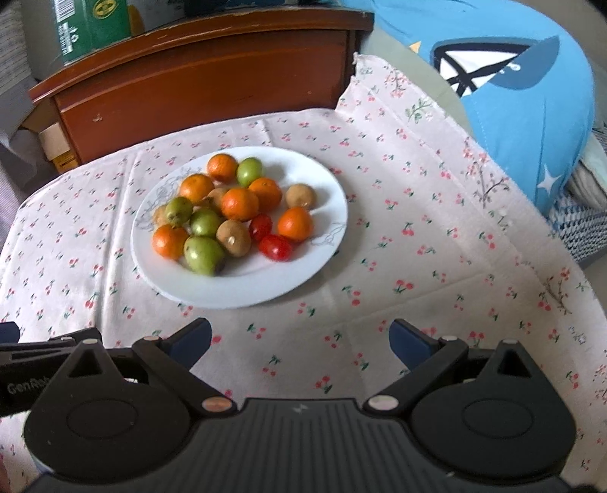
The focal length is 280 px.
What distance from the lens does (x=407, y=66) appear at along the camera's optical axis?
0.248 meters

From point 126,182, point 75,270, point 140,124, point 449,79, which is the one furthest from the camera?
point 140,124

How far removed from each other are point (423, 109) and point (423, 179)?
0.254ft

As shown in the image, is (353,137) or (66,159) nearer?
(353,137)

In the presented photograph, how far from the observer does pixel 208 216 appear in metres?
0.228

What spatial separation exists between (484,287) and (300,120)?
320mm

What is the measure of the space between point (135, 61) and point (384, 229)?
36.9 cm

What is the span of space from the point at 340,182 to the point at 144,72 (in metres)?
0.297

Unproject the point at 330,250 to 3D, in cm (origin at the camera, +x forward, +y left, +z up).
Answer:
(22.3, -2.4, 0.4)

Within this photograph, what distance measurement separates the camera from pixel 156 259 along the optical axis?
8.69 inches

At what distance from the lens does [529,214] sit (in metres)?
0.168

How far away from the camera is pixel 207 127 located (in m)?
0.367

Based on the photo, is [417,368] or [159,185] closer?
[417,368]

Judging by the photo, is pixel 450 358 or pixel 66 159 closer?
pixel 450 358

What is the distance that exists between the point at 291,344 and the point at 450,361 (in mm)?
134

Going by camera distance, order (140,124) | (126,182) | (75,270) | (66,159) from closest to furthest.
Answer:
(75,270) < (126,182) < (140,124) < (66,159)

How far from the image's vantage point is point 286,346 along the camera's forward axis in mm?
189

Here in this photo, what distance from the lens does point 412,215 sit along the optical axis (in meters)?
0.268

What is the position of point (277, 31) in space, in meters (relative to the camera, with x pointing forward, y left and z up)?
(0.280, 0.029, 0.291)

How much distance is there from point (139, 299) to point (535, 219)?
1.099 feet

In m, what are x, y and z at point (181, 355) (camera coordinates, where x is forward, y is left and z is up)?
(0.097, 0.045, -0.038)

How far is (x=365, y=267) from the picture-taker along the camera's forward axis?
0.230 m

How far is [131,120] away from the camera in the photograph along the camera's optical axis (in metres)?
0.322
